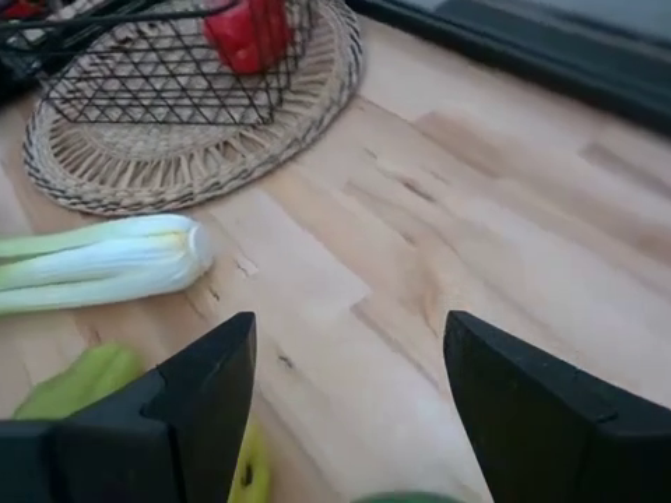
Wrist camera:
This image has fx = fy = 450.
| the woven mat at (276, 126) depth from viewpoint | 42 centimetres |
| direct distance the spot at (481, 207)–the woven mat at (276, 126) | 20 centimetres |
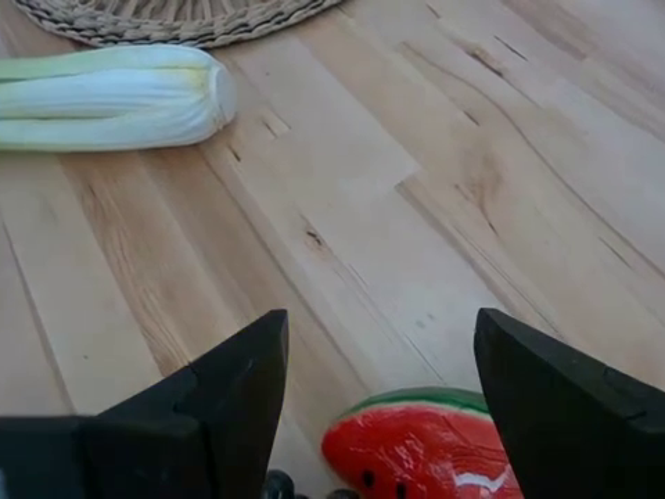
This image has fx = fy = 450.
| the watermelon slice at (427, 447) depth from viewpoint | 17 centimetres |
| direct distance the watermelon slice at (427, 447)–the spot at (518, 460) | 9 centimetres |
